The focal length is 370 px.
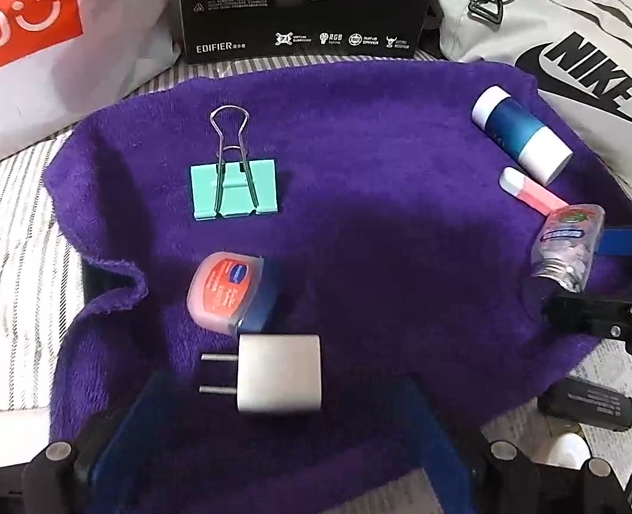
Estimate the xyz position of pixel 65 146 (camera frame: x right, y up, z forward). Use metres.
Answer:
(-0.130, 0.062, 0.156)

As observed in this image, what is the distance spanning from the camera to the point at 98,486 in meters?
0.056

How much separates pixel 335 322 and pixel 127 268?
89mm

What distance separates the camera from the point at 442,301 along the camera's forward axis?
6.68 inches

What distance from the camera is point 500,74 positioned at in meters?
0.252

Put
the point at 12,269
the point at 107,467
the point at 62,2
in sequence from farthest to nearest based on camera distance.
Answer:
the point at 12,269 → the point at 62,2 → the point at 107,467

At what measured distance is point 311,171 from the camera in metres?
0.203

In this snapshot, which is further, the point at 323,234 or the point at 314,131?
the point at 314,131

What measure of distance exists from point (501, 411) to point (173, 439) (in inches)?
5.57

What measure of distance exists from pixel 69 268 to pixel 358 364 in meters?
0.151

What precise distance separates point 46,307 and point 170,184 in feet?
0.308

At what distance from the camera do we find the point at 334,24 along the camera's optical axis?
266 millimetres

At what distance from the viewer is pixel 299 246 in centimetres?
17.6

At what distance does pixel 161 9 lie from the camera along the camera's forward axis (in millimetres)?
214

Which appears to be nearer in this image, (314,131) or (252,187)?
(252,187)

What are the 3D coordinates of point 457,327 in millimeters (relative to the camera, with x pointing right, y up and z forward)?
(67, -32, 163)

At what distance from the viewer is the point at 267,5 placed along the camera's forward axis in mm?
237

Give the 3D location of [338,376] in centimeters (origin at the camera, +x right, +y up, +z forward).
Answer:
(1.0, -4.9, 14.5)

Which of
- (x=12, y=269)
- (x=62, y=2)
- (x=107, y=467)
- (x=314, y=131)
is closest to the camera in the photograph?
(x=107, y=467)

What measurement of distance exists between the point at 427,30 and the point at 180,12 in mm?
248

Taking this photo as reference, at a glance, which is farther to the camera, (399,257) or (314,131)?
(314,131)

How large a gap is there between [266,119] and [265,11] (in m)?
0.113

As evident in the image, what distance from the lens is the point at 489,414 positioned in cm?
14.1
